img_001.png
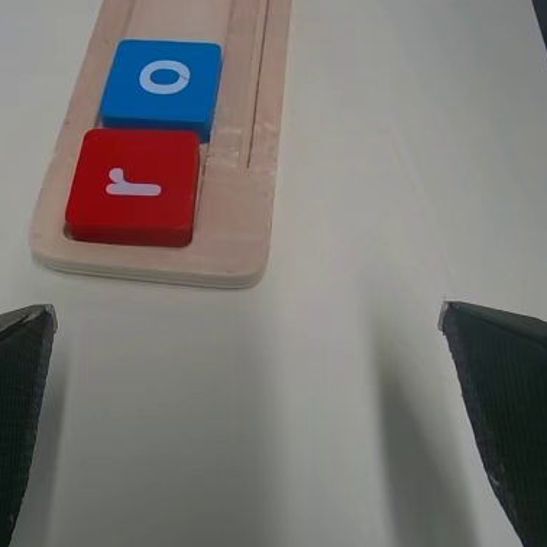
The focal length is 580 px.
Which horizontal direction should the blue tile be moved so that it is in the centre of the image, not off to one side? Right
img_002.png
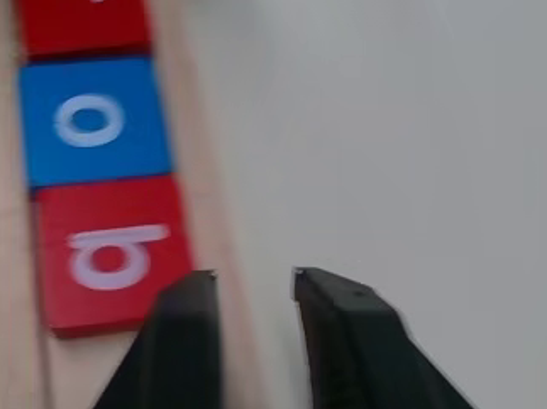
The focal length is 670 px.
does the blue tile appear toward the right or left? Left
